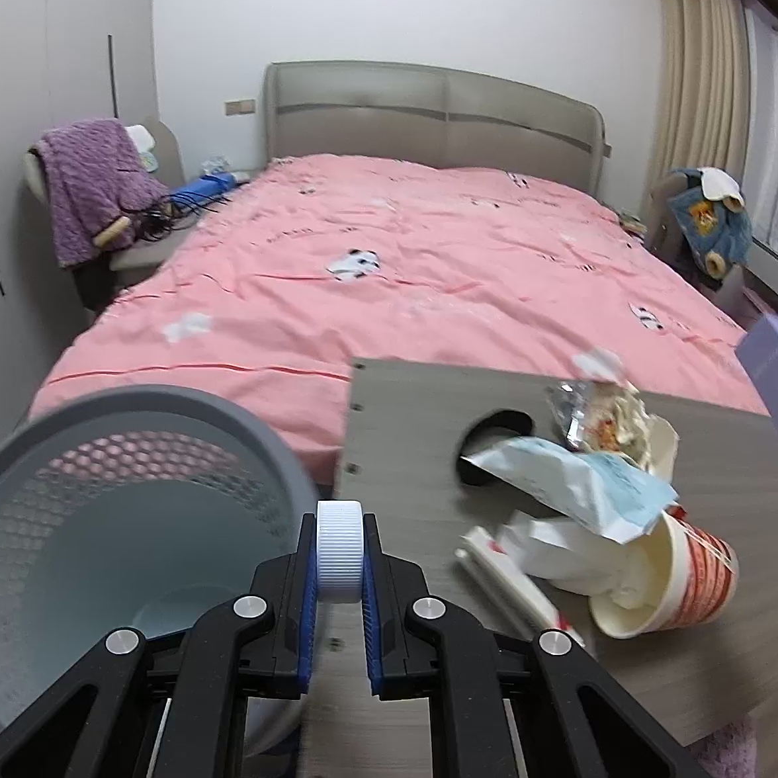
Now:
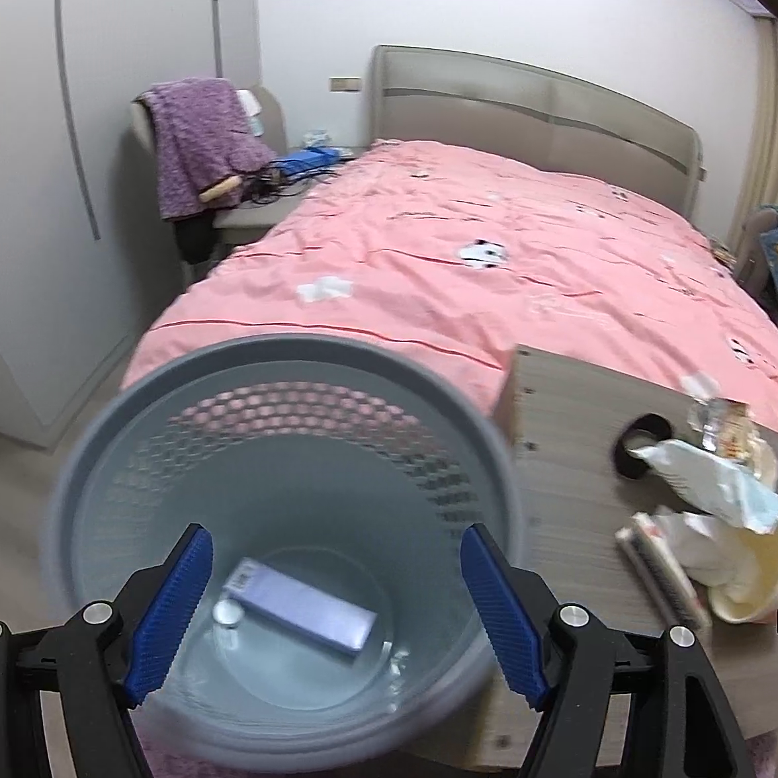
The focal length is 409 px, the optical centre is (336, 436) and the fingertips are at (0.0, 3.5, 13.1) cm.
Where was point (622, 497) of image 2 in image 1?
[464, 510]
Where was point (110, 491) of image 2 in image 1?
out of view
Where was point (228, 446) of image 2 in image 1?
[99, 494]
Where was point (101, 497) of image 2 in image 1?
out of view
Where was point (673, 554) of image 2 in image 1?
[522, 571]
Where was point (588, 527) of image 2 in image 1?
[417, 549]
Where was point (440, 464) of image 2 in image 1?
[264, 497]
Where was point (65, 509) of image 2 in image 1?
out of view
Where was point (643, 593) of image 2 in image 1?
[495, 617]
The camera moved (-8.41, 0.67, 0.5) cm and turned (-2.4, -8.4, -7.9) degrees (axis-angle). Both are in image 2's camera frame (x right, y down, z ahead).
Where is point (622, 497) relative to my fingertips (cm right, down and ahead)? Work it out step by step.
Same point in image 1: (464, 510)
Lens distortion: too large to triangulate
Depth: about 22.1 cm
Right of the camera: about 19.0 cm
Down from the camera: about 4.1 cm
Offset = (right, down, depth) - fingertips = (19.0, 4.1, 22.1) - (0.0, 3.5, 13.1) = (19.0, 0.6, 9.0) cm
Between the fingers? no
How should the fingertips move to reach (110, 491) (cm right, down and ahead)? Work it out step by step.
Same point in image 1: out of view, so can't triangulate
Depth: about 23.6 cm
Right of the camera: about -14.7 cm
Down from the camera: about 3.5 cm
Offset = (right, down, depth) - fingertips = (-14.7, 3.5, 23.6) - (0.0, 3.5, 13.1) = (-14.7, 0.0, 10.5) cm
Between the fingers? no
